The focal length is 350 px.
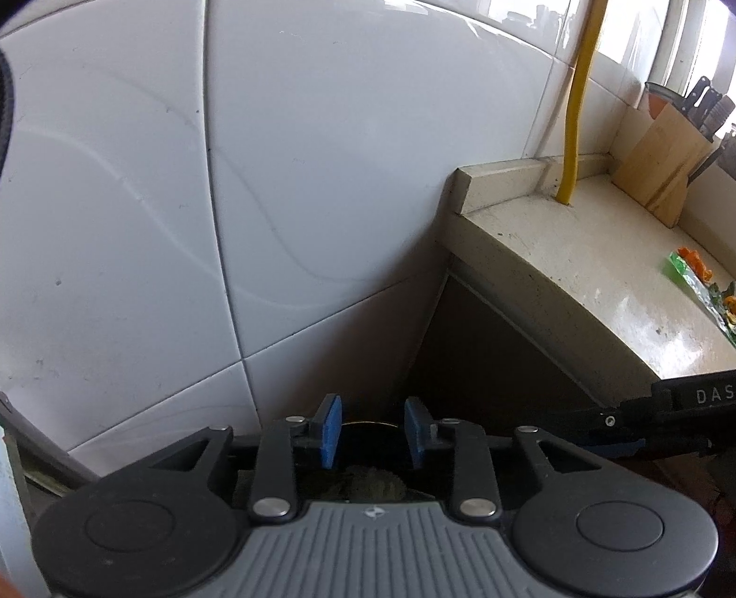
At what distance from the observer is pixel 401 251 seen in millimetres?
300

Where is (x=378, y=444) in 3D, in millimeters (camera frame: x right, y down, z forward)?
(14, 193, 438)

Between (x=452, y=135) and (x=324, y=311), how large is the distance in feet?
0.570

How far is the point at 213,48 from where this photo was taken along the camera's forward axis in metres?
0.108

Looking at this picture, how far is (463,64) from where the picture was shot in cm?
20.1

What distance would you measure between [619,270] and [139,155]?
390 millimetres

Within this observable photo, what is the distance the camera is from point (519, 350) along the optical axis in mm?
318

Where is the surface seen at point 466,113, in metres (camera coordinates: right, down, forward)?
(0.076, -0.146, 0.239)

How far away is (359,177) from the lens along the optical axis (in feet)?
0.711

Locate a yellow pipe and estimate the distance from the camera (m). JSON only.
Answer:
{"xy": [576, 113], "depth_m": 0.312}

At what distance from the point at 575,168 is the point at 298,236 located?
34.3 centimetres

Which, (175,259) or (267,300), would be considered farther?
(267,300)

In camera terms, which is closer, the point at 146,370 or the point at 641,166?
the point at 146,370

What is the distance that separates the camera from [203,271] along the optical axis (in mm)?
181

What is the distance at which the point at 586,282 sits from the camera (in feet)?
0.844

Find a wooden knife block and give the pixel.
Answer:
(663, 160)

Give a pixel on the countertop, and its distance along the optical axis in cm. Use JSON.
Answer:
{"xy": [583, 259], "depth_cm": 28.5}

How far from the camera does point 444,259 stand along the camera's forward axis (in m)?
0.358

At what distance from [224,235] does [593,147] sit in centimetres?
61.1

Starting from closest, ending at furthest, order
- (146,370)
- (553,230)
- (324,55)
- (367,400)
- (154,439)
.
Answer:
(324,55), (146,370), (154,439), (553,230), (367,400)
